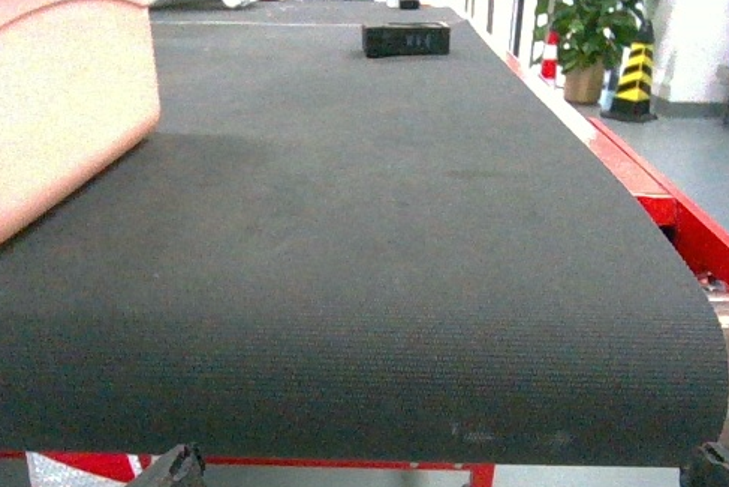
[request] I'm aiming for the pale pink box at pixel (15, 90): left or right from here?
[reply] Left.
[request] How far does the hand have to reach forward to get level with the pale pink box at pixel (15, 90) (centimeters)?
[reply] About 23.2 centimeters.
